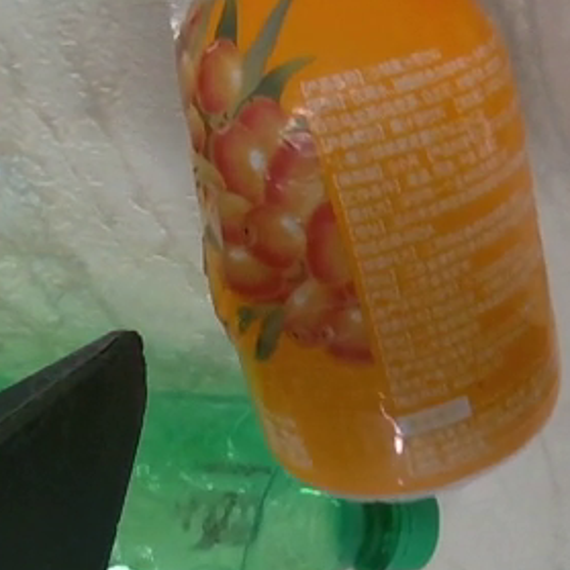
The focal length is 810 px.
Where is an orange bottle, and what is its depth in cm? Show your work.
Location: (372, 252)
Endpoints: (193, 159), (517, 110)
Size in pixels = sqrt((517 - 193)**2 + (159 - 110)**2) = 328 px
Real size ~ 5.3 cm
Depth = focal length * real size / size in pixels = 810 * 5.3 / 328 = 13.1 cm
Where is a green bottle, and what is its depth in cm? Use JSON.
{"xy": [227, 544], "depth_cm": 19.2}
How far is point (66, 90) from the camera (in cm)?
17.1
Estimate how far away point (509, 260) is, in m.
0.14
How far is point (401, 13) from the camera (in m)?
0.12
